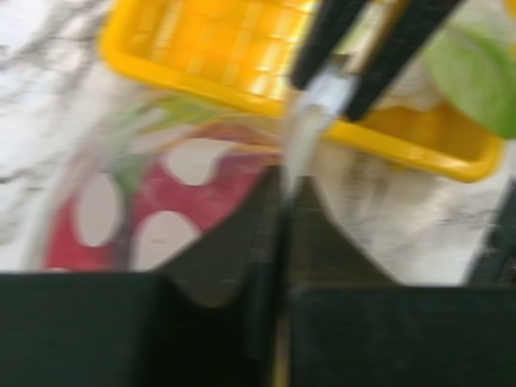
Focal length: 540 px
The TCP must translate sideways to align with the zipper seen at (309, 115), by 0.006 m to the right.
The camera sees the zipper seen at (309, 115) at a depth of 0.123 m.
